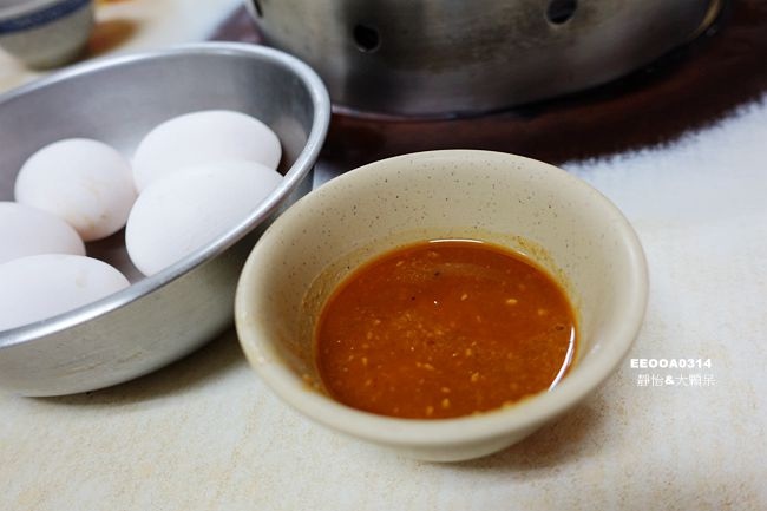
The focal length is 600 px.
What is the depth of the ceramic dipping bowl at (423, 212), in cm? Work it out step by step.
Edge pixels: (235, 298), (648, 298)
True size: about 12.1 cm
Size in pixels = 648 - 235 = 413 px
Distance from the camera = focal length * true size / size in pixels = 600 * 12.1 / 413 = 17.6 cm
